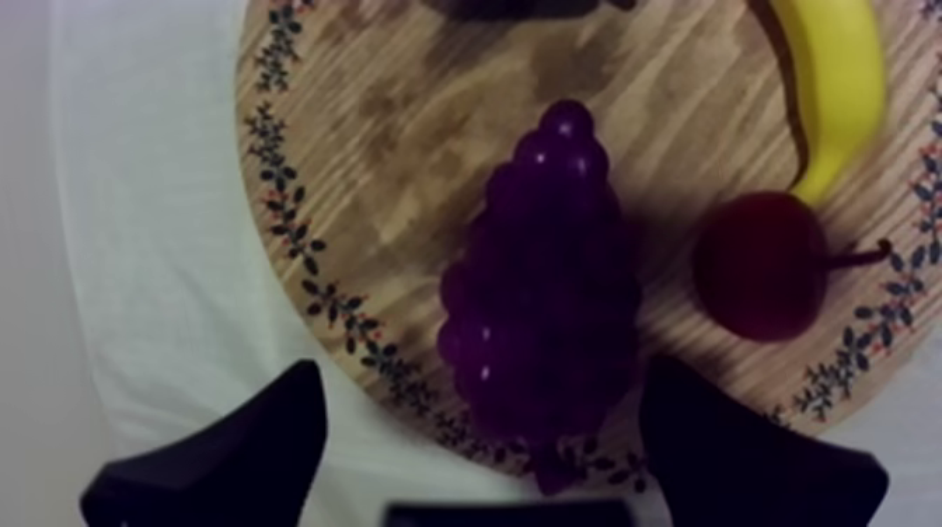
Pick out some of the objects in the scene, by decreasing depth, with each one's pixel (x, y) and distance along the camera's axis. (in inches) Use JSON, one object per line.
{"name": "white cloth", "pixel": [184, 313], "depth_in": 11.5}
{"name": "round wooden board", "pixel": [372, 132], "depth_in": 8.8}
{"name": "purple grape bunch", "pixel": [538, 338], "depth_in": 6.7}
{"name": "red cherry", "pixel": [761, 262], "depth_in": 5.8}
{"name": "yellow banana", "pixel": [836, 48], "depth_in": 5.3}

